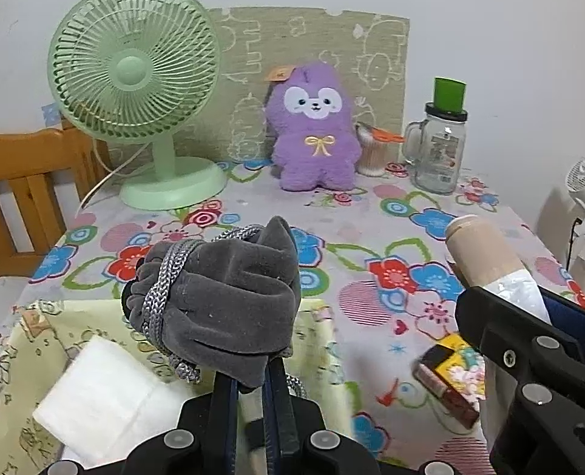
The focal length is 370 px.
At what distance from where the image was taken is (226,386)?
0.322 feet

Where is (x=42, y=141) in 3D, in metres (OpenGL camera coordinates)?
(-0.462, 0.195, -0.573)

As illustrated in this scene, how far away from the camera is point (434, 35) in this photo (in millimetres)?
589

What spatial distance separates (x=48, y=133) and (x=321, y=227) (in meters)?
0.526

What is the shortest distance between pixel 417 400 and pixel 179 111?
411 millimetres

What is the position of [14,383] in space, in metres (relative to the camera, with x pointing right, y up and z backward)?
(-0.161, -0.083, -0.162)

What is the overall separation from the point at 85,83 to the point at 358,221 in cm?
39.1

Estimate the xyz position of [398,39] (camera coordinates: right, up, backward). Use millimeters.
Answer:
(200, 359, -592)

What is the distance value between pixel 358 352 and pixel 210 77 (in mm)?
357

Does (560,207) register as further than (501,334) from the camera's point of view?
Yes

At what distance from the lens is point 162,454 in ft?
0.220

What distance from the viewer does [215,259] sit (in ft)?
0.376

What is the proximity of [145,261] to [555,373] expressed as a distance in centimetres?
12.6

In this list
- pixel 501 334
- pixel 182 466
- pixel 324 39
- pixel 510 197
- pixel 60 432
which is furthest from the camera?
pixel 510 197

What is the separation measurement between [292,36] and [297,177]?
25.6cm

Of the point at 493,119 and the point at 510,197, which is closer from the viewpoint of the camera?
the point at 493,119

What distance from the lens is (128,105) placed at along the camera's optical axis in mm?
396

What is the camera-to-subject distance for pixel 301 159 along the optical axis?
551 mm

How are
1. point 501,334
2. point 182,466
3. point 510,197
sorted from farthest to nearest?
point 510,197
point 501,334
point 182,466

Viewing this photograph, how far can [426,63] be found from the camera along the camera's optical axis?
2.026 feet

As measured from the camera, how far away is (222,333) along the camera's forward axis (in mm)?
104

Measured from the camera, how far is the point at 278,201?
54.0 centimetres

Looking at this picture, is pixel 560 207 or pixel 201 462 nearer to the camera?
pixel 201 462
